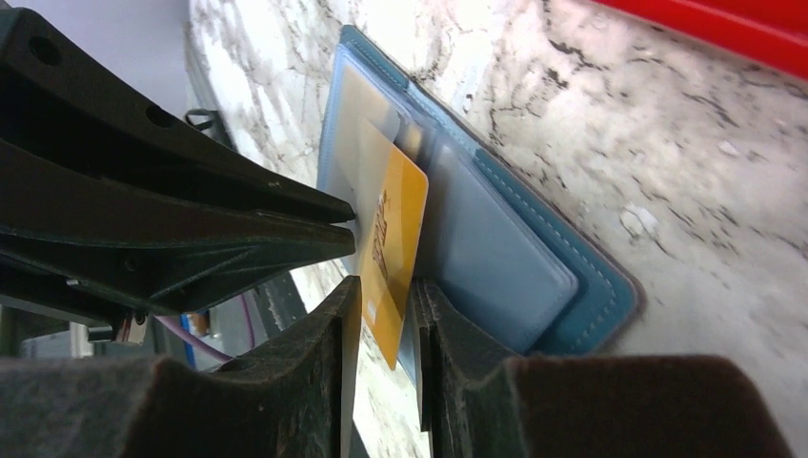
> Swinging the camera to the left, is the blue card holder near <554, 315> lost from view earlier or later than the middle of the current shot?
Earlier
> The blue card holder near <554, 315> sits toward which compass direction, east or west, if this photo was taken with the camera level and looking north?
East
